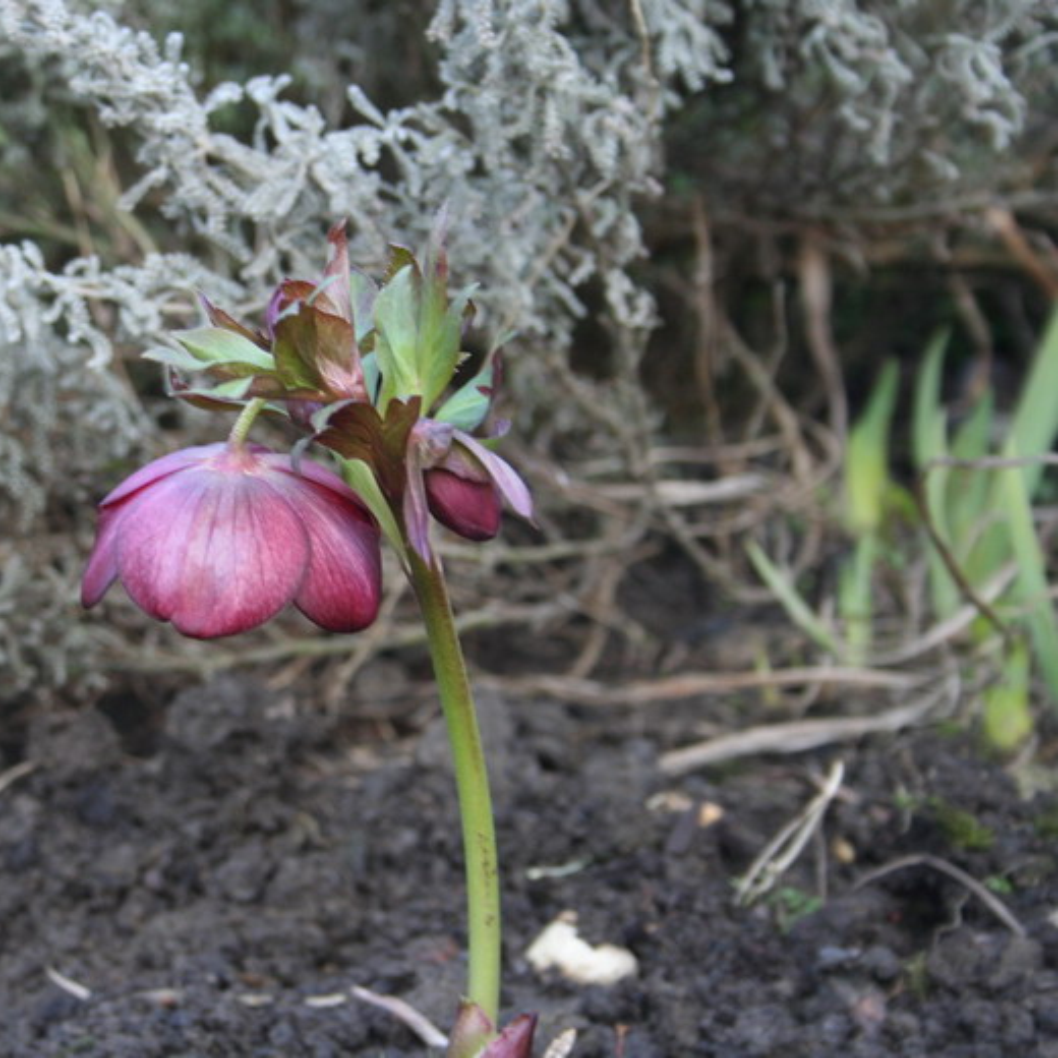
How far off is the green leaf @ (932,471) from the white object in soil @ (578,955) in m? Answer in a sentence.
The distance from the white object in soil @ (578,955) to the green leaf @ (932,471) is 0.187 metres.
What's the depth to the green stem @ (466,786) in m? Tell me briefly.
The depth at the green stem @ (466,786) is 0.452 metres.
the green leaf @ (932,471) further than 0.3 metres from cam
Yes.
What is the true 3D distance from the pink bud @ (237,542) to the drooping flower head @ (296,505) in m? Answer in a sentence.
The estimated distance from the drooping flower head @ (296,505) to the pink bud @ (237,542) is 0.016 metres.
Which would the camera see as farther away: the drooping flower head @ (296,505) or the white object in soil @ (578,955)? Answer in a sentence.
Between the white object in soil @ (578,955) and the drooping flower head @ (296,505), the one that lies farther from the camera is the white object in soil.
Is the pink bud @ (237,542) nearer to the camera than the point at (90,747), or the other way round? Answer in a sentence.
Of the two, the point at (90,747) and the pink bud @ (237,542), the one nearest the camera is the pink bud @ (237,542).
